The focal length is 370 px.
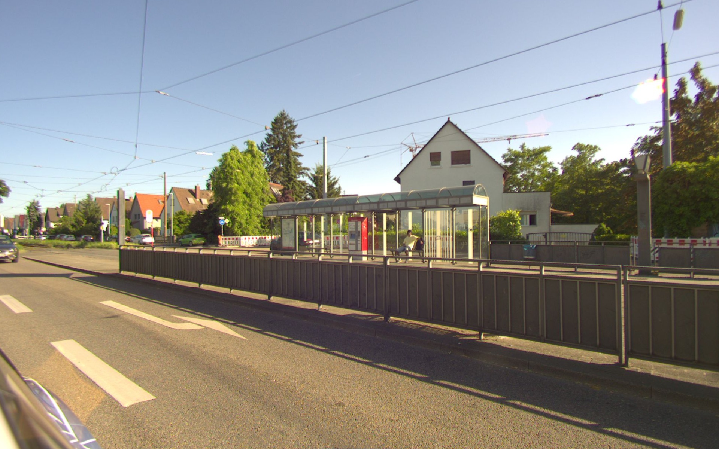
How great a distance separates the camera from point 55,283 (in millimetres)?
11688

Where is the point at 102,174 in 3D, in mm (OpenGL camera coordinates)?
(-15775, 2954, -23478)

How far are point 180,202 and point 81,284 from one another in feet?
207

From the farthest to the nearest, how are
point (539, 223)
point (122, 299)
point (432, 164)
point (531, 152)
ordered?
point (531, 152) > point (432, 164) > point (539, 223) > point (122, 299)

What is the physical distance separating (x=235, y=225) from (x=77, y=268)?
27.8 meters

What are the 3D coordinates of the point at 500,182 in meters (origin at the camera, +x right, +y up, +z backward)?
(13.12, 3.54, -33.47)

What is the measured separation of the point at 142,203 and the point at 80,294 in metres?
80.3

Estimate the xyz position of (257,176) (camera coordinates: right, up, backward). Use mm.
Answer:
(-12286, 5775, -47487)

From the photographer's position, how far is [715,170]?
17047 mm

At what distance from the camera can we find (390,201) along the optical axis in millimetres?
15348

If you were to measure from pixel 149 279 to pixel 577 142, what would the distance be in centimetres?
4446

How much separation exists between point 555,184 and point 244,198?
43.1m

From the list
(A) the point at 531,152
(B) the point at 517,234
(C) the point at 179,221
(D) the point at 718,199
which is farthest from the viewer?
(C) the point at 179,221

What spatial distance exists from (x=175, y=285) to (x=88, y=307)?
237 centimetres

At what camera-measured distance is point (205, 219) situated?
48.7m

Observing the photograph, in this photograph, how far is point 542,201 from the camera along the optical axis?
106ft

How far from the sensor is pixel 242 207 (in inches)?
1757

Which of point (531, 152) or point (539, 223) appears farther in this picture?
point (531, 152)

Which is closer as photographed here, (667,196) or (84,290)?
(84,290)

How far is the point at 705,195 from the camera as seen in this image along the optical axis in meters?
16.8

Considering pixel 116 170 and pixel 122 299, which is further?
pixel 116 170

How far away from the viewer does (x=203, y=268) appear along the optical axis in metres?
9.01

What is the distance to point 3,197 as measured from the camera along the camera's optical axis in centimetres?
4574
